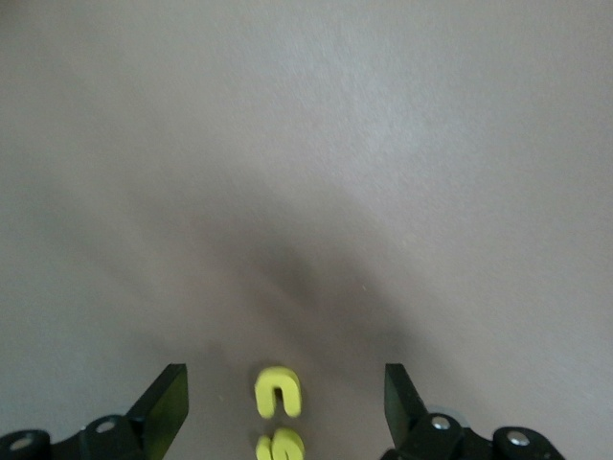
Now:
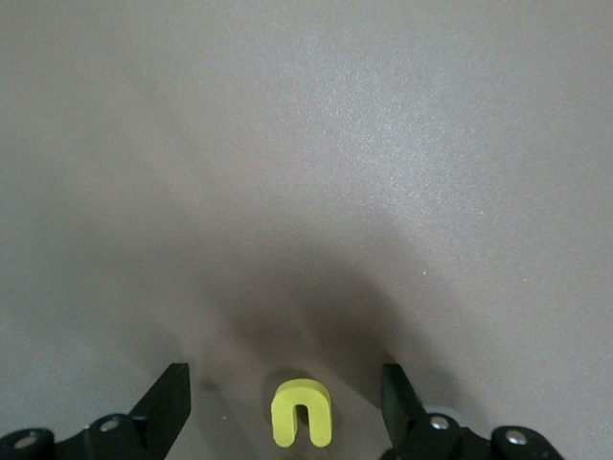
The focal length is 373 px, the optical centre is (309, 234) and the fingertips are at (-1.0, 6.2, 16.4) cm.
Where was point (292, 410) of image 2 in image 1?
[271, 391]
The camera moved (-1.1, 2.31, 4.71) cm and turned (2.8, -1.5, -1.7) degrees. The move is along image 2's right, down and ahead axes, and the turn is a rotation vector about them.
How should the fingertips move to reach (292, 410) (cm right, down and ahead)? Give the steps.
In image 1: (271, 391)
Lens distortion: small
Without the rotation = (271, 391) rotated by (-2.8, 1.5, 1.7) degrees = (275, 411)
Disparity in x = 275 - 292 = -17 px
Pixels from centre = 275 - 309 = -34 px
Depth = (focal length * move right - pixels from centre * move ahead) / disparity = (373 * (-1.1) - (-34) * 4.71) / (-17) = (-410.3 - (-160.14)) / (-17) = -250.16 / (-17) = 14.7 cm
Right of the camera = (x - centre x) * depth / focal length = (292 - 309) * 14.7 / 373 = -0.7 cm
Down from the camera = (y - centre y) * depth / focal length = (410 - 234) * 14.7 / 373 = 6.9 cm
From the fingertips = (right, down, depth) - fingertips = (-0.7, 6.9, 14.7) - (-1.0, 6.2, 16.4) = (0.3, 0.7, -1.7) cm
Is that point where the fingertips would close? yes
